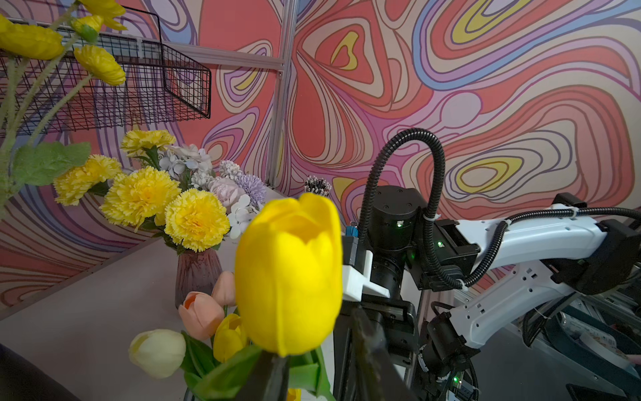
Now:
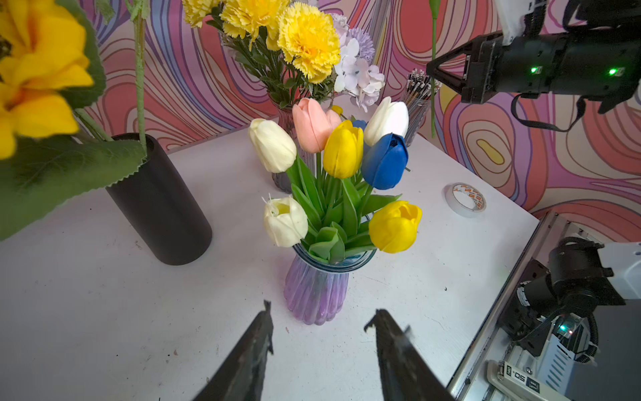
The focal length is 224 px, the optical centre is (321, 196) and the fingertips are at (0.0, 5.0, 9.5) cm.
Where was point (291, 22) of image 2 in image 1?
[178, 210]
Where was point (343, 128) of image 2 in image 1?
[227, 328]
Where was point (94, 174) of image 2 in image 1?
out of view
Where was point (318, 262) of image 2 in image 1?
out of view
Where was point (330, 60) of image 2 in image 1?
[219, 232]
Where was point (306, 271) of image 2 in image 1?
out of view
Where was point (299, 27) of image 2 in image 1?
[186, 214]
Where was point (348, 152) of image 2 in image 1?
[234, 348]
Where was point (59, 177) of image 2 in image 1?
out of view
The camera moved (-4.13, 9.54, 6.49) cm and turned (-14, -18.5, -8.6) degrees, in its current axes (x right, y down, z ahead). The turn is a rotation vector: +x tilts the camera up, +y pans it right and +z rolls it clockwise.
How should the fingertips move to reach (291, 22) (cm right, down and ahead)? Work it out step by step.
In image 1: (178, 210)
Lens distortion: small, but non-square pixels can throw off triangulation
Depth ≈ 22.9 cm
Right of the camera ≈ -3.1 cm
Down from the camera ≈ -16.7 cm
Offset = (right, down, depth) − fingertips = (-3.1, -16.7, 22.9) − (0.0, 5.0, 9.5) = (-3.1, -21.7, 13.4) cm
Between the fingers? no
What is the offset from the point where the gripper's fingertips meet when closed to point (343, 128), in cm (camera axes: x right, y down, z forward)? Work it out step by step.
In image 1: (227, 328)
Lens distortion: small, but non-square pixels can throw off triangulation
Depth ≈ 17.0 cm
Right of the camera ≈ 1.7 cm
Down from the camera ≈ -4.9 cm
Offset = (right, down, depth) − fingertips = (1.7, -4.9, 17.0) − (0.0, 5.0, 9.5) = (1.7, -9.9, 7.5) cm
Between the fingers? no
